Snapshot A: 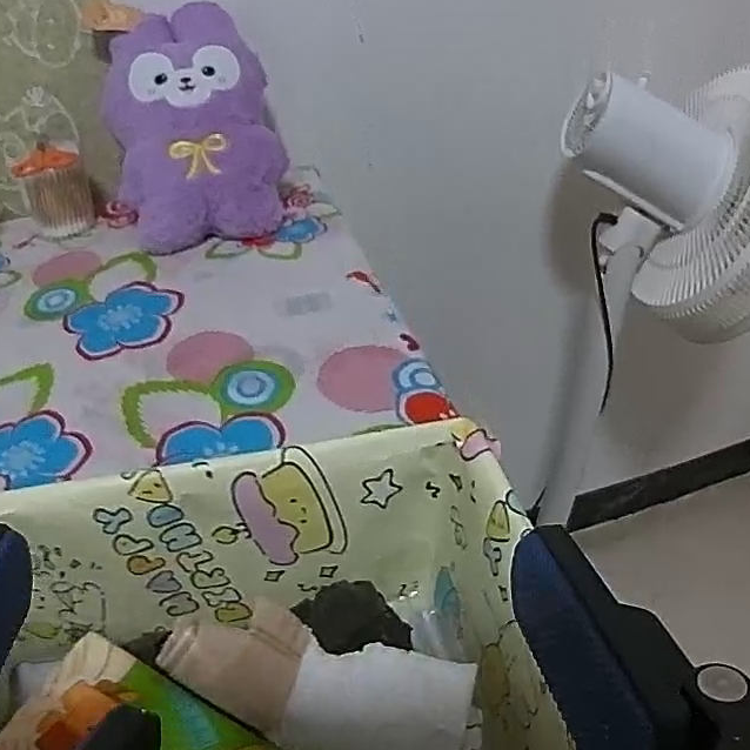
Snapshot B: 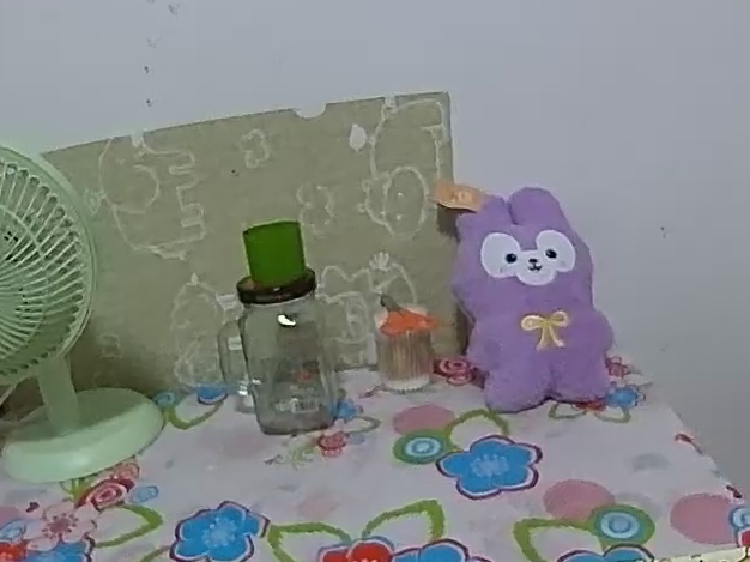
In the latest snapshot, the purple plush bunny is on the right.
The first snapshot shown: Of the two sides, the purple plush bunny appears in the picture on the left.
